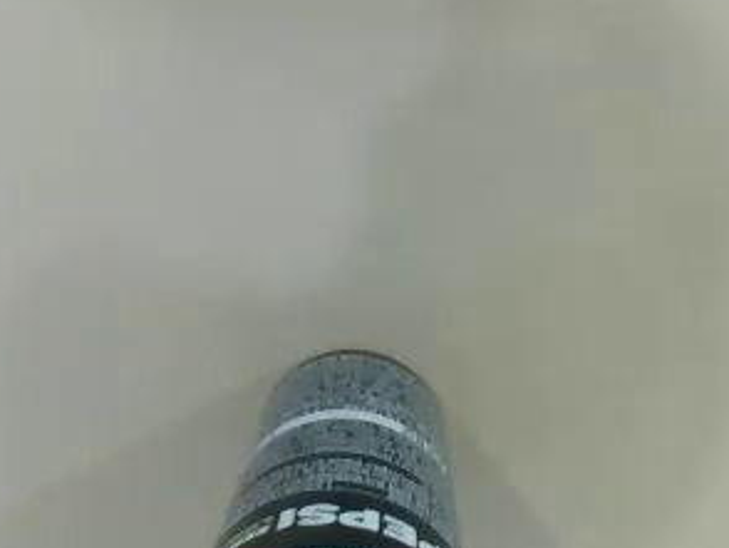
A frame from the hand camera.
Estimate how far from the lens the spot at column 499, row 177 is. Use mm. Leave out the unit. 262
So how far away from us is the spot at column 216, row 145 in this picture in mm? Leave out the unit. 261
What's the depth of the spot at column 23, row 241 in this frame in mm? Leave out the unit. 268
Give the 3D distance separating the spot at column 117, row 353 and the spot at column 365, row 125. Use mm. Leave out the unit. 104
How far does the camera sit from the spot at column 117, row 353 in mm? Leave out the unit. 274
Report the point-to-point distance between the spot at column 23, row 241 and the spot at column 256, row 53. Use mm. Leave out the unit. 93
How far off is the spot at column 499, row 177 from the spot at column 216, row 145 in mm? Leave out the unit. 83
Range to the spot at column 365, row 125 in mm? Leave out the unit. 260
